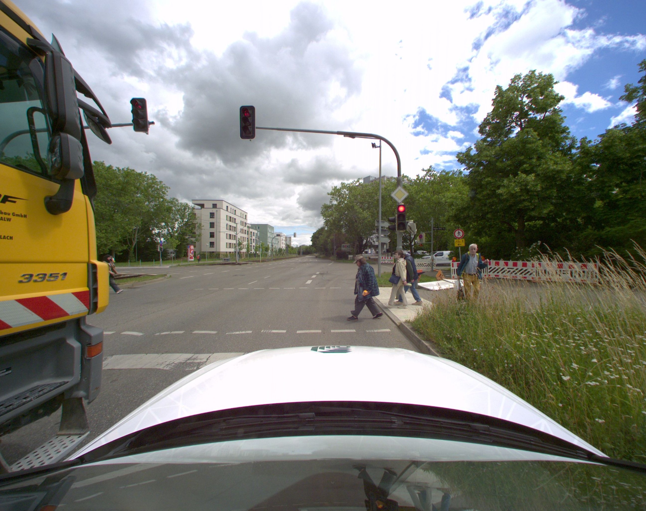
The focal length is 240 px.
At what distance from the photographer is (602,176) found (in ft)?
36.6

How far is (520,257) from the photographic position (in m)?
14.4

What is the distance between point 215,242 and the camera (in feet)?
235

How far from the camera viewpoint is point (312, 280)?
545 inches

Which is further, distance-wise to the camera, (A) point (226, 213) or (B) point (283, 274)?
(A) point (226, 213)

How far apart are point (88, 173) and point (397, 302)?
683 centimetres

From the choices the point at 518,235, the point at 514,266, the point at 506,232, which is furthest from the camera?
the point at 506,232

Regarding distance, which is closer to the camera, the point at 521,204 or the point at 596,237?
the point at 521,204

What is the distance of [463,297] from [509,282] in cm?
78

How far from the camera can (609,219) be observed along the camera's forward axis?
37.7ft

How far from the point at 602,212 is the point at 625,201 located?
128 centimetres

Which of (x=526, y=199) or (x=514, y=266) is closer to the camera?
(x=526, y=199)

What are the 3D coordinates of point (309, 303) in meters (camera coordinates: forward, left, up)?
(7.63, 0.57, -1.54)

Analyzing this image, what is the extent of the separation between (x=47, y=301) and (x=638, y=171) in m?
18.3

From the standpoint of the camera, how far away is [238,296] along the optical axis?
29.7 ft

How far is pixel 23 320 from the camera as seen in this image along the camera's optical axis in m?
1.30

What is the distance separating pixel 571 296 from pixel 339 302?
5.32 m

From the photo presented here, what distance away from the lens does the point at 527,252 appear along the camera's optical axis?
13.9 m

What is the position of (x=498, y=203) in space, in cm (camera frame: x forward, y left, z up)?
(1398, -987, 286)

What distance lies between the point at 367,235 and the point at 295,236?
1714cm

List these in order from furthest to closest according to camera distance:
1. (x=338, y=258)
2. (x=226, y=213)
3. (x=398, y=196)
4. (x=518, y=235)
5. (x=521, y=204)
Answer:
(x=226, y=213)
(x=338, y=258)
(x=518, y=235)
(x=521, y=204)
(x=398, y=196)

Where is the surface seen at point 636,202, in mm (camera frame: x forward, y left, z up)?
(10407, -13312, 2194)

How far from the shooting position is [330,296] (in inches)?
343
